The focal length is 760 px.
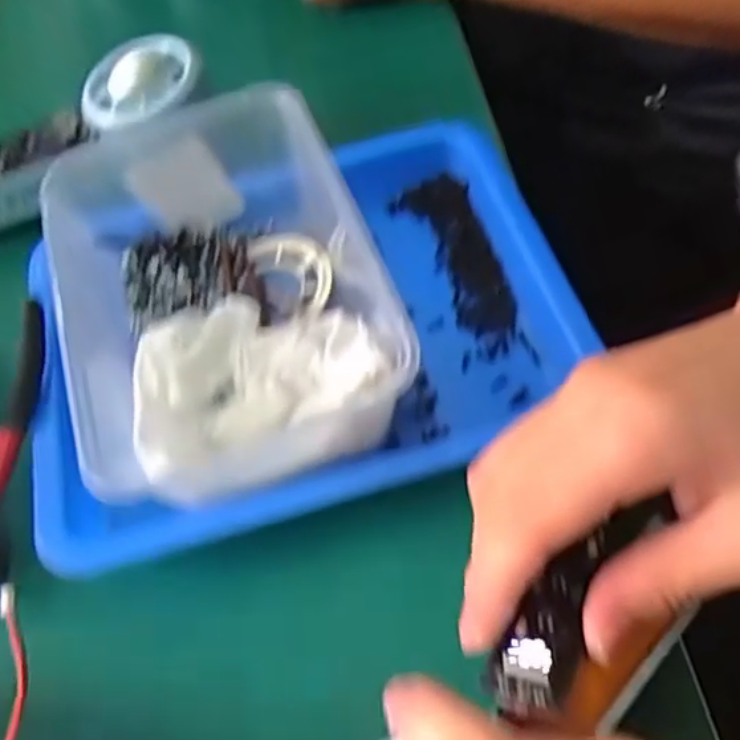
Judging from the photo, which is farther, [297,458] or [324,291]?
[324,291]

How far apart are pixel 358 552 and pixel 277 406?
60 millimetres

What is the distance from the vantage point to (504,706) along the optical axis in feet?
0.672

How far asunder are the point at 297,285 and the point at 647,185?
0.310 metres

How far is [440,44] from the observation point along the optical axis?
462 millimetres

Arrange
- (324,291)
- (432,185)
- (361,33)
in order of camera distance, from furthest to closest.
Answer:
(361,33)
(432,185)
(324,291)

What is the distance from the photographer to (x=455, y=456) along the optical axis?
0.889ft

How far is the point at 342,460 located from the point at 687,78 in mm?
402

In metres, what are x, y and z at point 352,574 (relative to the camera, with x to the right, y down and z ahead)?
(-0.006, 0.073, 0.271)

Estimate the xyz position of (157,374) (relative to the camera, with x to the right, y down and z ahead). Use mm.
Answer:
(-81, 2, 290)

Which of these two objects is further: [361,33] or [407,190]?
[361,33]

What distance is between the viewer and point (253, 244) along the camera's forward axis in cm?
36.0

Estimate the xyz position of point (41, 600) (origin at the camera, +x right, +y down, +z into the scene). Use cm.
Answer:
(-11.8, 8.3, 27.4)

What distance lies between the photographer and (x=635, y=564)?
0.212m

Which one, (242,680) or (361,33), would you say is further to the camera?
(361,33)

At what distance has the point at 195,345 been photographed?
29.8 centimetres

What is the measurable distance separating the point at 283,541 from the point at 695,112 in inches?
16.59

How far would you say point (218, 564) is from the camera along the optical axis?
27.9 centimetres

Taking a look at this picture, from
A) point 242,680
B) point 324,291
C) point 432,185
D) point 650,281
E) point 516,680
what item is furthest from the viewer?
point 650,281

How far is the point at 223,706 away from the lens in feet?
0.861

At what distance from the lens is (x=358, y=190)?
0.367 metres

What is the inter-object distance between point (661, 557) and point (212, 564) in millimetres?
156

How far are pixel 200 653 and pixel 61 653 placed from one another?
4.8 cm
